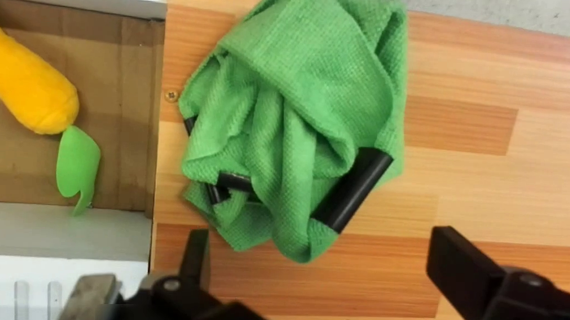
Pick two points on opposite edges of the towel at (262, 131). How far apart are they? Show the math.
Physical size ~ 11.8 cm
Endpoints: (187, 131), (403, 131)
Apparent size = 403 - 187 = 216 px
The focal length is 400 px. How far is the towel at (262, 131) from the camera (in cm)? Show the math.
Distance = focal length * physical size / apparent size = 400 * 11.8 / 216 = 21.9 cm
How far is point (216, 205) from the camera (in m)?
0.229
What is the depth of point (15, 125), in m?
0.305
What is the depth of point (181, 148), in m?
0.232
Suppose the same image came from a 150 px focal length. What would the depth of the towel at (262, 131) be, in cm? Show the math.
Distance = focal length * physical size / apparent size = 150 * 11.8 / 216 = 8.2 cm
